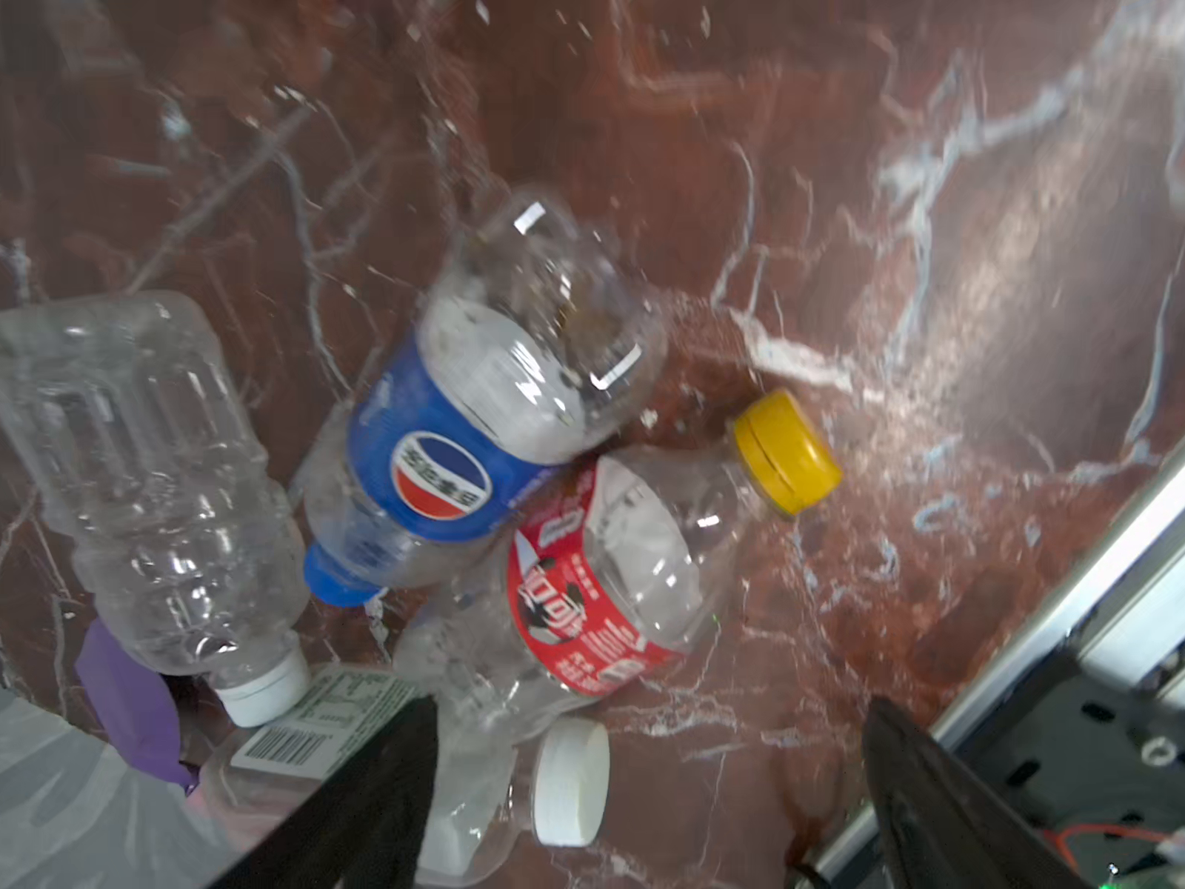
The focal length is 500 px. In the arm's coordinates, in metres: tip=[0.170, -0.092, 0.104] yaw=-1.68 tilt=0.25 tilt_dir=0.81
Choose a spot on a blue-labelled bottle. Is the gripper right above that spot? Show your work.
Blue-labelled bottle: pixel (527, 362)
Where the gripper would land: (679, 596)
Gap right in the picture ~ -0.036 m
Gap up in the picture ~ 0.057 m
Picture right, in the arm's axes = (cos(yaw), sin(yaw)) = (cos(-1.68), sin(-1.68)) = (-0.109, -0.994)
Picture up, in the arm's axes = (-sin(yaw), cos(yaw)) = (0.994, -0.109)
Move = gap right * picture right + gap up * picture up = -0.036 * (-0.109, -0.994) + 0.057 * (0.994, -0.109) = (0.061, 0.030) m
Target = tip + move = (0.170, -0.092) + (0.061, 0.030) = (0.231, -0.062) m
Distance to move = sqrt(0.061**2 + 0.030**2) = 0.068 m
Lined up (within 0.02 m)? 0.068 >= 0.02, so no
